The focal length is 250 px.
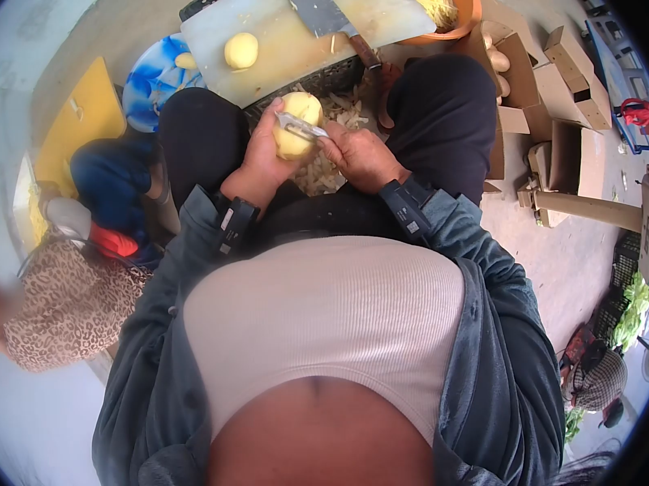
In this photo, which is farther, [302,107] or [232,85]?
[232,85]

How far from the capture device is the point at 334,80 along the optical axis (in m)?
0.57

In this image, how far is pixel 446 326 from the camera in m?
0.15

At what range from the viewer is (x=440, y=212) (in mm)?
280

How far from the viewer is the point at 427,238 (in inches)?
11.11

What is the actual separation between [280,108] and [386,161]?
155mm

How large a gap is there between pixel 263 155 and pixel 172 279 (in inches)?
7.67

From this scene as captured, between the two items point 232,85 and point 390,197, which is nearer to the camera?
point 390,197

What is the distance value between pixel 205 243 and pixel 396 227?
222 mm

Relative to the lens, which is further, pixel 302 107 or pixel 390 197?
pixel 302 107

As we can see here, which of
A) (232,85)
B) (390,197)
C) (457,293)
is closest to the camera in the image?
(457,293)

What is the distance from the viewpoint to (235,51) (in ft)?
1.21

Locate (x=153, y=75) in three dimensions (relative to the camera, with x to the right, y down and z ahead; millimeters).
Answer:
(-632, -638, 613)

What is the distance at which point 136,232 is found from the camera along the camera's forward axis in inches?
19.17

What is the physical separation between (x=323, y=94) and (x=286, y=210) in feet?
1.69

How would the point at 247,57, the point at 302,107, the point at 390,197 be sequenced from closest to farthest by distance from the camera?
the point at 390,197, the point at 302,107, the point at 247,57

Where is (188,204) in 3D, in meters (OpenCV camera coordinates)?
(-0.172, -0.049, 0.281)

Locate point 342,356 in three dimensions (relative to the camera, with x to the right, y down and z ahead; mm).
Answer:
(13, 72, 147)

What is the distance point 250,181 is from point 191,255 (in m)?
0.12

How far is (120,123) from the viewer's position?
434mm

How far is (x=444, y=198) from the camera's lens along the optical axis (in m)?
0.29

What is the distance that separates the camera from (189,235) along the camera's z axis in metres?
0.27

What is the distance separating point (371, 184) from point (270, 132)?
0.494ft
